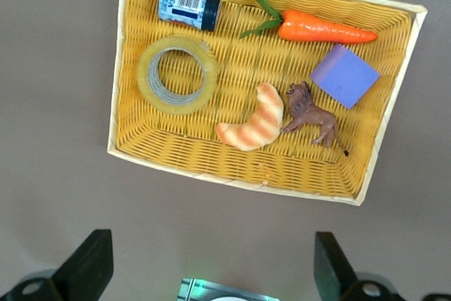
**Would a rule saying the gripper must be to the left of the tape, in the camera's view, be satisfied?**
no

**From the camera's view, to catch the striped croissant before it topples sideways into the tape, put the support on its left or right side?**
left

